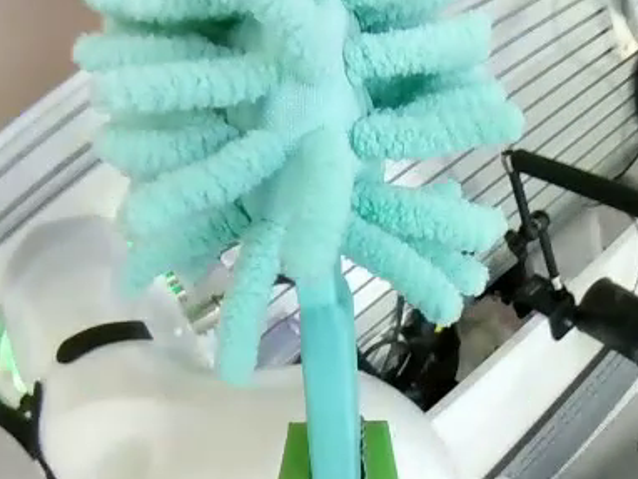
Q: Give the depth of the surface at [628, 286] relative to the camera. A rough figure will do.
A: about 75 centimeters
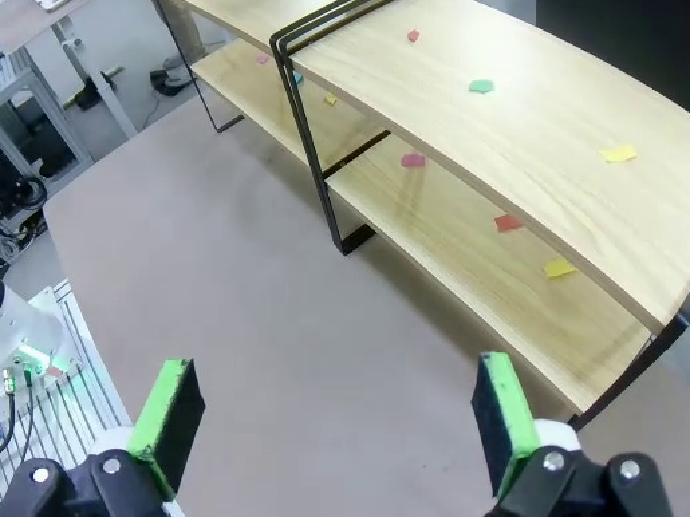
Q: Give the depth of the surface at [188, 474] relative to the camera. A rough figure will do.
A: about 57 centimeters
